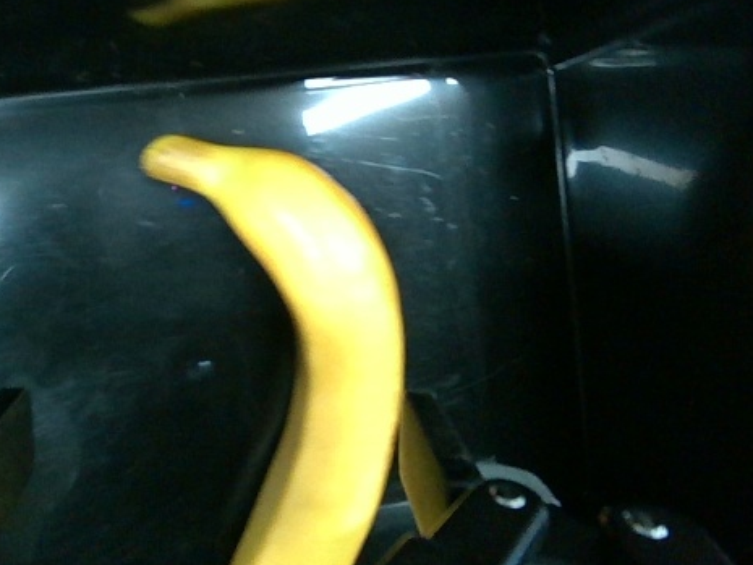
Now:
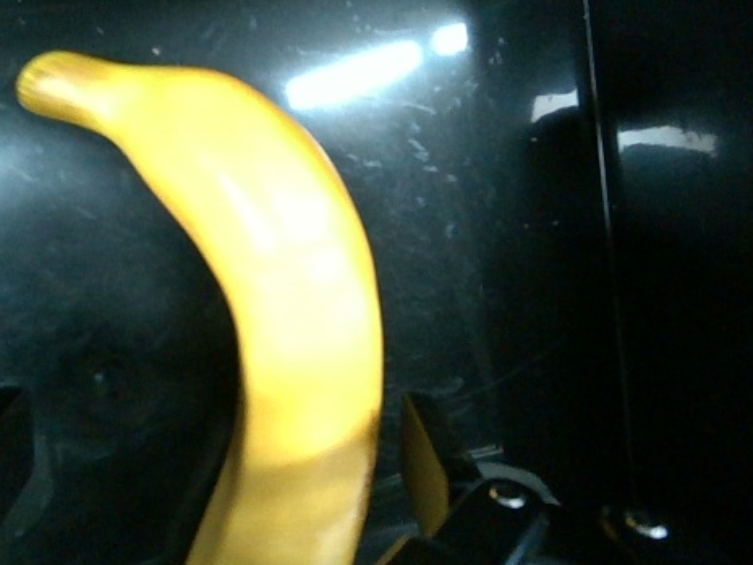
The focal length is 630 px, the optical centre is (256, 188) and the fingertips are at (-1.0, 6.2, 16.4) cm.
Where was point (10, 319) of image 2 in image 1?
[129, 325]
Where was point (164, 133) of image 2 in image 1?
[253, 198]
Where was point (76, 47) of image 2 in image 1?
[182, 129]
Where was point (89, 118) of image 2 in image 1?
[196, 184]
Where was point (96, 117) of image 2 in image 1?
[201, 183]
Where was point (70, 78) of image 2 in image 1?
[182, 155]
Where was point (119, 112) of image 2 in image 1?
[218, 181]
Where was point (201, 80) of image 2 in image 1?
[278, 160]
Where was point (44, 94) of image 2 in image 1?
[162, 165]
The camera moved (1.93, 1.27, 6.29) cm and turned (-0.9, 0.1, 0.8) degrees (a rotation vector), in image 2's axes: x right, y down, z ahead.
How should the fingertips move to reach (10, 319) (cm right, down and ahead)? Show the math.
Match in image 1: (129, 325)
Lens distortion: small
Without the rotation = (129, 325) rotated by (0.9, -0.1, -0.8) degrees = (130, 316)
Disparity in x = 130 − 10 = 120 px
Pixels from centre = 130 − 256 = -126 px
Depth = (focal length × move right − pixels from centre × move ahead) ÷ disparity = (630 × 1.93 − (-126) × 6.29) ÷ 120 = (1215.9 − (-792.54)) ÷ 120 = 2008.44 ÷ 120 = 16.7 cm
Right of the camera = (x − centre x) × depth ÷ focal length = (10 − 256) × 16.7 ÷ 630 = -6.5 cm
Down from the camera = (y − centre y) × depth ÷ focal length = (319 − 188) × 16.7 ÷ 630 = 3.5 cm
Offset = (right, down, depth) − fingertips = (-6.5, 3.5, 16.7) − (-1.0, 6.2, 16.4) = (-5.5, -2.7, 0.3) cm
Would closing now pinch that exact spot? no
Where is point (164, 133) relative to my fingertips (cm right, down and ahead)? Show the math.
Match in image 1: (253, 198)
Lens distortion: small
Without the rotation = (253, 198) rotated by (0.9, -0.1, -0.8) degrees = (252, 188)
Disparity in x = 252 − 164 = 88 px
Pixels from centre = 252 − 256 = -4 px
Depth = (focal length × move right − pixels from centre × move ahead) ÷ disparity = (630 × 1.93 − (-4) × 6.29) ÷ 88 = (1215.9 − (-25.16)) ÷ 88 = 1241.06 ÷ 88 = 14.1 cm
Right of the camera = (x − centre x) × depth ÷ focal length = (164 − 256) × 14.1 ÷ 630 = -2.1 cm
Down from the camera = (y − centre y) × depth ÷ focal length = (133 − 188) × 14.1 ÷ 630 = -1.2 cm
Offset = (right, down, depth) − fingertips = (-2.1, -1.2, 14.1) − (-1.0, 6.2, 16.4) = (-1.1, -7.4, -2.3) cm
Would closing now pinch that exact spot? no
